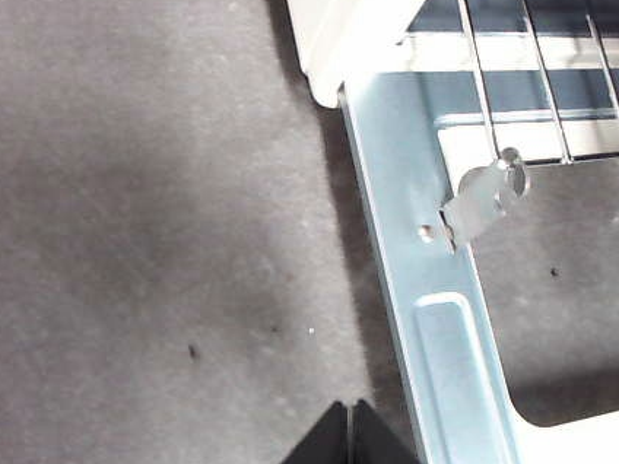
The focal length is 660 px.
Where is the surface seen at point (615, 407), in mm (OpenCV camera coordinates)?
(121, 69, 253)

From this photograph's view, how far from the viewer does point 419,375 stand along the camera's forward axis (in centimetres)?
19.4

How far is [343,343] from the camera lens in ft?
0.771

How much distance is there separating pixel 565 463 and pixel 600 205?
0.130 meters

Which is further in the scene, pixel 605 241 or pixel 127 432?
pixel 605 241

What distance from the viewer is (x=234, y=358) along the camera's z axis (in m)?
0.224

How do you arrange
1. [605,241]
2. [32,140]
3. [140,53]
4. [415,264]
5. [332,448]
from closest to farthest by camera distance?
[332,448] → [415,264] → [32,140] → [140,53] → [605,241]

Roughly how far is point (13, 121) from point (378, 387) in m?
0.154

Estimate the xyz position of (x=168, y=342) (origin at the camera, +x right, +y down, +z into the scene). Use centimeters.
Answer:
(-4.6, 3.6, 22.0)

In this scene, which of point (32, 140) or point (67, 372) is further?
point (32, 140)

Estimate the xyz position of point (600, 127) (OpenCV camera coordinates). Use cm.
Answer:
(12.6, -4.5, 28.4)

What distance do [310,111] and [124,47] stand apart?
0.072 meters

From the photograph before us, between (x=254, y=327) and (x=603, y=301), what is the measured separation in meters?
0.146

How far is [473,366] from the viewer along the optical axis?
199mm

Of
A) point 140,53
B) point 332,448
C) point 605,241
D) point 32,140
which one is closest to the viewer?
point 332,448

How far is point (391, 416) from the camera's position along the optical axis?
9.07 inches

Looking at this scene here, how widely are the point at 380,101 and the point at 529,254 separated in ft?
0.310

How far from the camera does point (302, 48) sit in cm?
22.9

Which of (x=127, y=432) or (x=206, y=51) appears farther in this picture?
(x=206, y=51)

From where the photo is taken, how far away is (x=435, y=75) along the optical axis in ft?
0.770

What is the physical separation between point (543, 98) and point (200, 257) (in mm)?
149

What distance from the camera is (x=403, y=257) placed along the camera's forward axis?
20.6 cm

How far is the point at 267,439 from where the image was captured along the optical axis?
0.713ft
